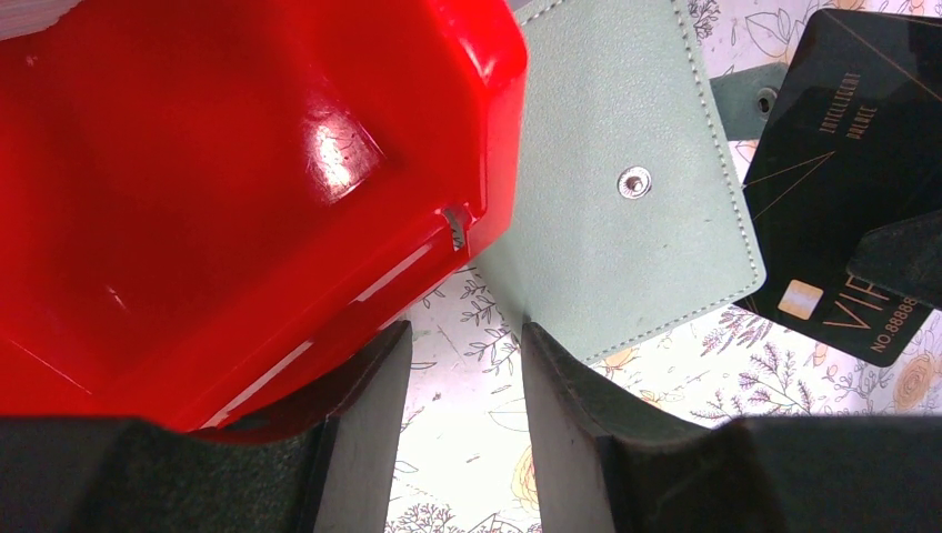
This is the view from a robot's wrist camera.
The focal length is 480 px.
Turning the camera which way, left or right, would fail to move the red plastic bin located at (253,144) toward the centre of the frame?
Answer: right
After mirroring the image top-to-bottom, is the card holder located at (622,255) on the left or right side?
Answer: right
